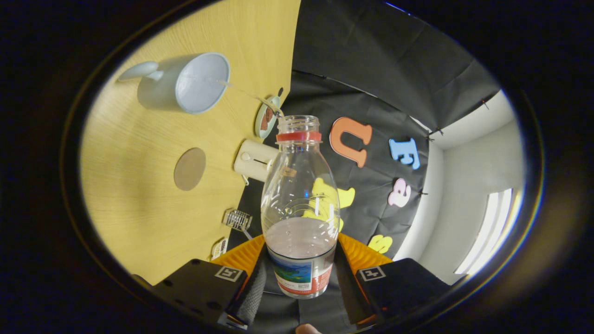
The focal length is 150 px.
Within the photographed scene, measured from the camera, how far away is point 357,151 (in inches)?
37.69

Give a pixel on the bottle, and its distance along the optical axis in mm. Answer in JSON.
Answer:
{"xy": [300, 204], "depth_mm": 93}

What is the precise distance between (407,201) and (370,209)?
458 mm

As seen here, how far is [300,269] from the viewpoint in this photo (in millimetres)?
93

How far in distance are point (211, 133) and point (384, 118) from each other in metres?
1.21

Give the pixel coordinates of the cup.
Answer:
[185,83]

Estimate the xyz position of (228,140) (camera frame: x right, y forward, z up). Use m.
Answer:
(-0.210, 0.394, 0.106)

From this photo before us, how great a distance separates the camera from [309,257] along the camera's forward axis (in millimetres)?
93

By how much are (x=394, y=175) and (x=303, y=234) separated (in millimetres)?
1214

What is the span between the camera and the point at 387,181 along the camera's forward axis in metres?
1.03

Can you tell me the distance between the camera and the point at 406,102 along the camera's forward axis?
0.92 m

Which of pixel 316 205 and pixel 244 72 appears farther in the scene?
pixel 244 72

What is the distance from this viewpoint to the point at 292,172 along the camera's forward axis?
0.318 ft

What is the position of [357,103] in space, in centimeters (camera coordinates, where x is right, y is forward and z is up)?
(41.7, 96.9, 59.0)

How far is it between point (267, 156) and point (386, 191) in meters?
0.96

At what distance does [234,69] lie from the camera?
24.8 cm

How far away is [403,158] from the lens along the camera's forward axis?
1095mm

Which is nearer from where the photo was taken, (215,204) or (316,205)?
(316,205)

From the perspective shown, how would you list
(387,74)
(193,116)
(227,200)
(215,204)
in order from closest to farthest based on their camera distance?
(193,116) < (215,204) < (227,200) < (387,74)
